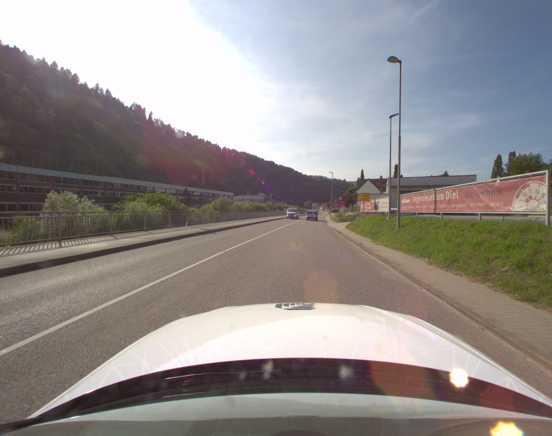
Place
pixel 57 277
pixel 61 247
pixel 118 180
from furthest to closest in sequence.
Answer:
pixel 118 180, pixel 61 247, pixel 57 277

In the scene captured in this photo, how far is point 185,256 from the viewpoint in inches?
313

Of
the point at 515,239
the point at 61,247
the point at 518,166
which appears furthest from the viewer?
the point at 518,166

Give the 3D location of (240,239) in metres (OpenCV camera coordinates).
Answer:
(-1.76, 1.06, 12.42)

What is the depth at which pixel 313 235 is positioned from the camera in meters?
14.7

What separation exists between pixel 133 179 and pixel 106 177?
888 cm

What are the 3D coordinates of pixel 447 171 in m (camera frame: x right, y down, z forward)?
(49.90, -13.42, 66.68)

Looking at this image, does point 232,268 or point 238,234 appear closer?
point 232,268

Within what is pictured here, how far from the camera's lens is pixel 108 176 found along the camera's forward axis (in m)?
69.0

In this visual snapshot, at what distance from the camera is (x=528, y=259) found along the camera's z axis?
4235 millimetres

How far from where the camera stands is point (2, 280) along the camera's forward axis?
5510 mm

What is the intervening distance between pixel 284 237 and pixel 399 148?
715 cm

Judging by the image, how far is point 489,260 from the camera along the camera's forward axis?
16.2 feet

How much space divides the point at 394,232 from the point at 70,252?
11967mm

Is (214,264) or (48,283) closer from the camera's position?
(48,283)

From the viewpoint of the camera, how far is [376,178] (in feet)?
237

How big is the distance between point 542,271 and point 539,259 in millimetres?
410

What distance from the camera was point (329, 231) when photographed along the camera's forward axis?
1771 cm

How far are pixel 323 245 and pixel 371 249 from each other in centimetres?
208

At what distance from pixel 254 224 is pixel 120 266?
18.3 m

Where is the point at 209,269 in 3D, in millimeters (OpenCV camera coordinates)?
(-1576, 1230, 6048)

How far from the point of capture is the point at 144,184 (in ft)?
267

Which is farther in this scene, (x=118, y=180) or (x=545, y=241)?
(x=118, y=180)
